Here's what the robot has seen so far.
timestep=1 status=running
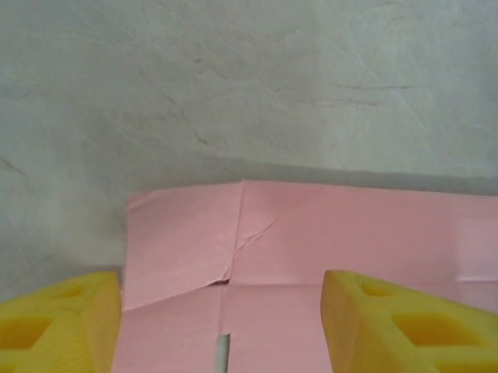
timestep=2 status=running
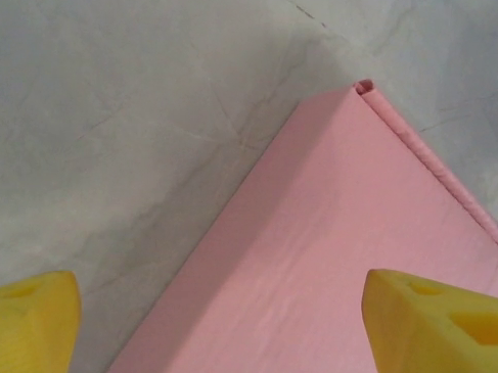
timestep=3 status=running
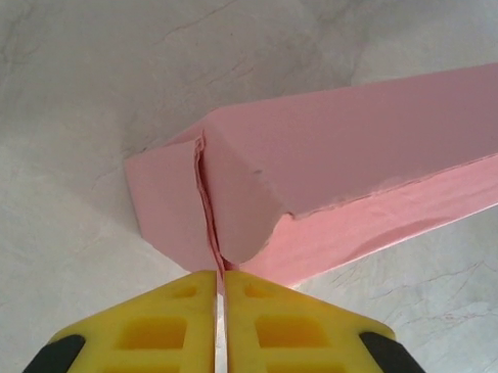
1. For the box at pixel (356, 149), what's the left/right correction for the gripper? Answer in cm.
right by 3.4 cm
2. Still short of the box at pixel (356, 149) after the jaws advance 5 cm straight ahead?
no
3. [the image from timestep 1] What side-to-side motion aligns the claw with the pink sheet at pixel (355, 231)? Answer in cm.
right by 5.5 cm
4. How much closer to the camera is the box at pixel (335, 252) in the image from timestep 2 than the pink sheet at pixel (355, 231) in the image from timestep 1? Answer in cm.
2.8 cm
